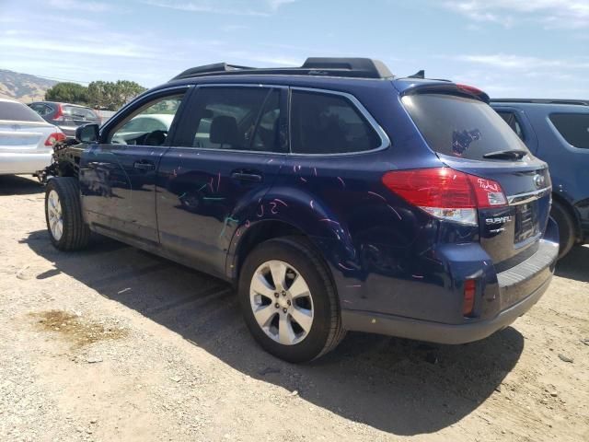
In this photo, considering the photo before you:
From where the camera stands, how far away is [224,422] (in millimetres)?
2457

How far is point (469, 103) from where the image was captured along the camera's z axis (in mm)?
3086

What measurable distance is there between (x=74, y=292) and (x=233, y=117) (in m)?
2.05

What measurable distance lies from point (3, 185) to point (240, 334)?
25.1ft

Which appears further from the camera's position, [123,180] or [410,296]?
[123,180]

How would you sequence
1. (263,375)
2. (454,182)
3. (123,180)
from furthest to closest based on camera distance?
(123,180)
(263,375)
(454,182)

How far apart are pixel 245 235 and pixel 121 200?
1.60m

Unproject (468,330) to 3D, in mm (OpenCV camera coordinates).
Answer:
(892, 558, 2424)

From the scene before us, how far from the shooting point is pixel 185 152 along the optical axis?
3.61 metres

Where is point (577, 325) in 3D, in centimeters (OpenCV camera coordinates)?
(230, 85, 386)

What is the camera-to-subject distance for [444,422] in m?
2.55

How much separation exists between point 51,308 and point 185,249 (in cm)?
115

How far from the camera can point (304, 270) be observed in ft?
9.14

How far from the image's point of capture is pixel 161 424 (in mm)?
2422

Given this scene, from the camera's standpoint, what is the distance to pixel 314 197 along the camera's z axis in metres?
2.76

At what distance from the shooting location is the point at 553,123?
5.36 metres

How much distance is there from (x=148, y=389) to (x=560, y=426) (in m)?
2.27

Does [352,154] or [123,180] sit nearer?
[352,154]

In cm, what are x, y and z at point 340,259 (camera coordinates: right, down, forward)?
(26, 21, 264)

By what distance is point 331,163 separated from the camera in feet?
9.00

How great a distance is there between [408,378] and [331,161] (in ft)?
4.70

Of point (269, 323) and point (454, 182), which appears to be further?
point (269, 323)

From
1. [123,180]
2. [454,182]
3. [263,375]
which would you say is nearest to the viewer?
[454,182]
